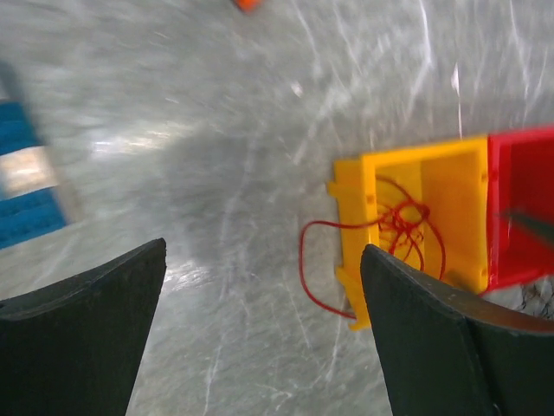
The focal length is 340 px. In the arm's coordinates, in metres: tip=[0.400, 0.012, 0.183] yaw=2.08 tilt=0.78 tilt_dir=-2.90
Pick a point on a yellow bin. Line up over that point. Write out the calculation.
Yellow bin: at (445, 177)
Going straight down, the gripper lands at: (224, 204)
Gap right in the picture ≈ 0.211 m
Gap up in the picture ≈ 0.028 m
Picture right, in the arm's axes = (cos(yaw), sin(yaw)) = (cos(2.08), sin(2.08)) = (-0.487, 0.873)
Picture up, in the arm's axes = (-sin(yaw), cos(yaw)) = (-0.873, -0.487)
Move = gap right × picture right + gap up × picture up = 0.211 × (-0.487, 0.873) + 0.028 × (-0.873, -0.487) = (-0.127, 0.171) m
Goal = tip + move = (0.400, 0.012) + (-0.127, 0.171) = (0.273, 0.183) m
Distance to move = √((-0.127)² + 0.171²) = 0.213 m
Lined up to begin with (within 0.02 m)? 0.213 ≥ 0.02, so no
